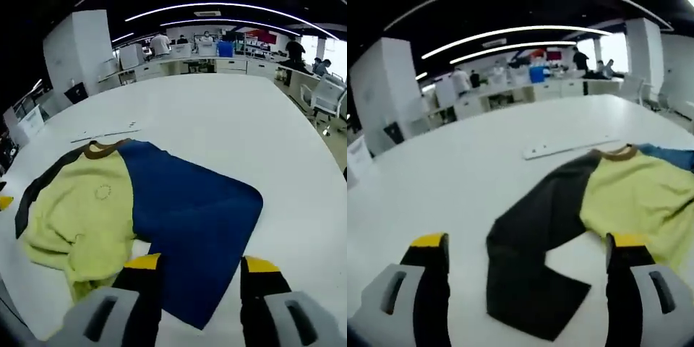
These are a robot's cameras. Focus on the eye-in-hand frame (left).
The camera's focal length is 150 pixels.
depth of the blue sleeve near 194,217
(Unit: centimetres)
16.5 centimetres
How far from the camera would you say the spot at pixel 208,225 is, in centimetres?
15.6 centimetres
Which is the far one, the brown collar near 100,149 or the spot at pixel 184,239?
The brown collar near 100,149
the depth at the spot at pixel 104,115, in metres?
0.497 metres
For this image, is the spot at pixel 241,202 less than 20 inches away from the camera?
Yep
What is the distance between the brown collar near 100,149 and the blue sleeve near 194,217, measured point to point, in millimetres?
264 millimetres
